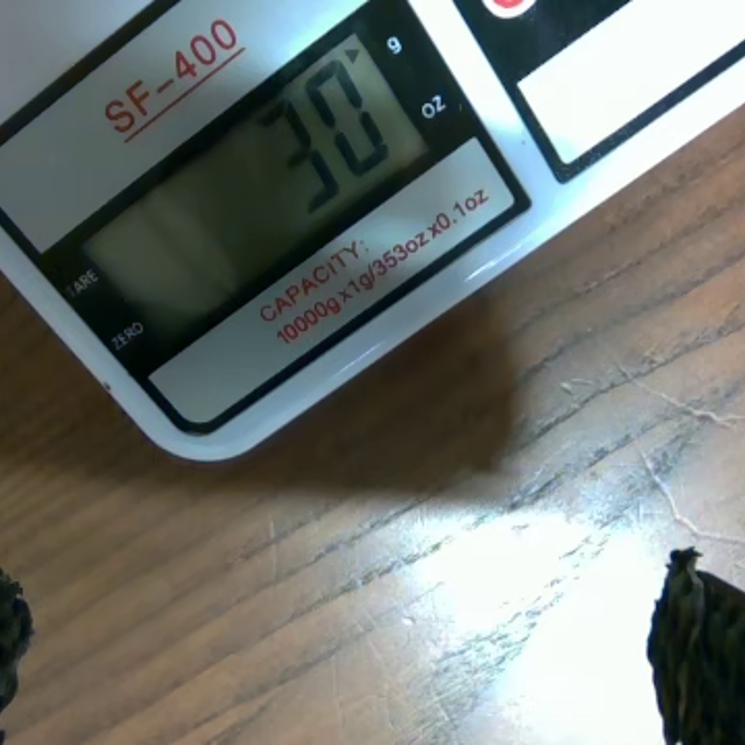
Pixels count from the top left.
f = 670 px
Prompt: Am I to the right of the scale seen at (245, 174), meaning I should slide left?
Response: Yes.

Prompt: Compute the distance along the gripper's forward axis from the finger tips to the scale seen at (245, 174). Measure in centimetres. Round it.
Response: Still 3 centimetres.

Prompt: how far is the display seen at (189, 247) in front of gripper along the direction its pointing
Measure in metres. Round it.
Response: 0.03 metres or so.

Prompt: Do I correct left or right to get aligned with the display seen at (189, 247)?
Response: Left, I think.

